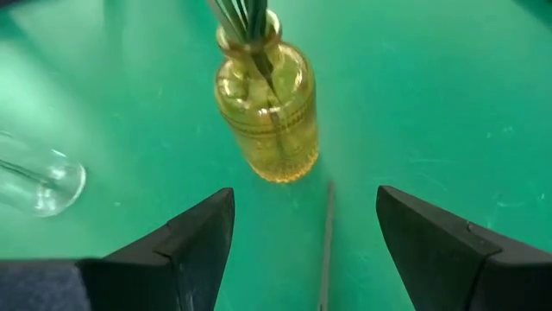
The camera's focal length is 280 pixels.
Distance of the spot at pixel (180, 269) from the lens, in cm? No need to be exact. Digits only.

6

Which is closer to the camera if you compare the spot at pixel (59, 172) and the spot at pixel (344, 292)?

spot at pixel (344, 292)

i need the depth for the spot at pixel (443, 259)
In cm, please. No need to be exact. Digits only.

7

